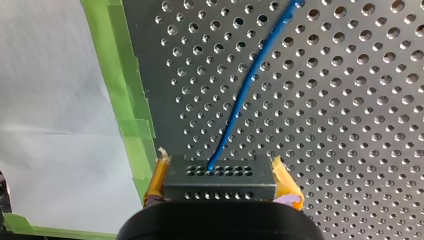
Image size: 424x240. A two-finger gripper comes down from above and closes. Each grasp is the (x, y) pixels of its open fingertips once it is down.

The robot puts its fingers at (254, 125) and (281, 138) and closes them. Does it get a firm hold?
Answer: No

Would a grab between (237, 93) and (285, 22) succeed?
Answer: Yes

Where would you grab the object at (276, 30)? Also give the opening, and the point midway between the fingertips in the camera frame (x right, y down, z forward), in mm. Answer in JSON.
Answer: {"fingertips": [[228, 79], [260, 97]], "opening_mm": 30, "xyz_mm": [26, -33, 247]}

